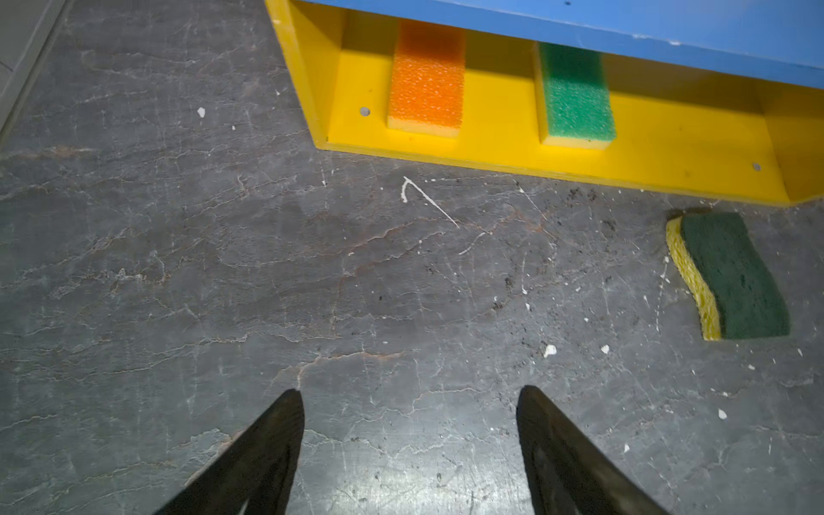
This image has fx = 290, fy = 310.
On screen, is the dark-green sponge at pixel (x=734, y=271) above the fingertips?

Yes.

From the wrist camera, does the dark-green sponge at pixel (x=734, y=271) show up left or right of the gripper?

Right.

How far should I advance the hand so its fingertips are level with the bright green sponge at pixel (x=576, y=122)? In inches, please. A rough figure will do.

9 inches.

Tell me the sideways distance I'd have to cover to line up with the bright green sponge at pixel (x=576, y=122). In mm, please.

Right by 163 millimetres.

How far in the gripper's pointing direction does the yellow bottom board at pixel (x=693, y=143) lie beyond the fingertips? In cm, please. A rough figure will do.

26 centimetres.

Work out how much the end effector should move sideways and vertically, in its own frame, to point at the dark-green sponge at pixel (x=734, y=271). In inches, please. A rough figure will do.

Right by 12 inches and down by 2 inches.

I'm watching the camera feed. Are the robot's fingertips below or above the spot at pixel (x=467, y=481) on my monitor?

The robot's fingertips appear above the spot at pixel (x=467, y=481) in the image.

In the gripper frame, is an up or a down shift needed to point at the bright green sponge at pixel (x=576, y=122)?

Up.

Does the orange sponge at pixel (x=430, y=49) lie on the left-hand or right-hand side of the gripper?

Right.

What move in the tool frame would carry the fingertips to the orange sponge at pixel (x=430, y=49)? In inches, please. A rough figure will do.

Right by 1 inch, up by 5 inches and forward by 11 inches.

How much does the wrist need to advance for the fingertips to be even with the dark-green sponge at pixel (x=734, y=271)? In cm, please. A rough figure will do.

16 centimetres.

